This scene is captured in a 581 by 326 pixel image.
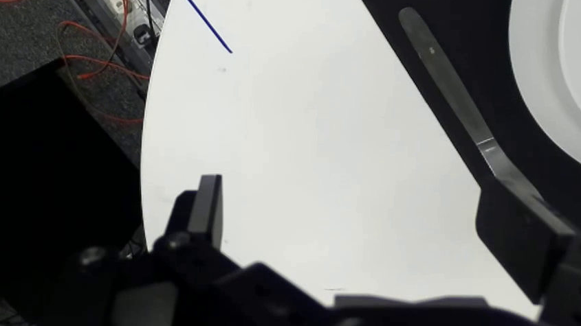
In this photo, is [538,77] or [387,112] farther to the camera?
[387,112]

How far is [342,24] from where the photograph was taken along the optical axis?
326mm

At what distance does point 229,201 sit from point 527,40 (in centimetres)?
26.7

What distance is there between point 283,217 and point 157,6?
2.966 feet

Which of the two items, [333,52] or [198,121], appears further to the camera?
[198,121]

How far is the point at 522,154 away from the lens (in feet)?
1.14

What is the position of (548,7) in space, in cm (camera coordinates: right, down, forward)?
(14.6, -8.9, 27.4)

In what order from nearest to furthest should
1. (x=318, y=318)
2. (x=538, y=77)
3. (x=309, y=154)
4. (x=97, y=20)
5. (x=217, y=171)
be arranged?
(x=318, y=318), (x=538, y=77), (x=309, y=154), (x=217, y=171), (x=97, y=20)

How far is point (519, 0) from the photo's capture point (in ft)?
0.90

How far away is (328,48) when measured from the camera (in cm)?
33.7

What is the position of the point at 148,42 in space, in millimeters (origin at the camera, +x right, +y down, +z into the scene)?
(-375, -318, 1203)

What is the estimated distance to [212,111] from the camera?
1.268 feet

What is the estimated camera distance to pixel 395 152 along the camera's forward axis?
370 millimetres

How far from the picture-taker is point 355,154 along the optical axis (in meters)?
0.38

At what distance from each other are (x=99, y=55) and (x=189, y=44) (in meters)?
1.02

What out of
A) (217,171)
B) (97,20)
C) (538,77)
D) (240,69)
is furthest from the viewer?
(97,20)

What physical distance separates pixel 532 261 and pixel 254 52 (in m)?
0.26

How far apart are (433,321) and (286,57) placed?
0.28m

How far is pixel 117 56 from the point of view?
1.24 m

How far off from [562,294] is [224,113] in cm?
31.4

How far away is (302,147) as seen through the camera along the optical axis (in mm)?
385

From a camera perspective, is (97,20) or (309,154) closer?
(309,154)

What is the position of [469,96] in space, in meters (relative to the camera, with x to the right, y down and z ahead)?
(0.123, -0.046, 0.332)
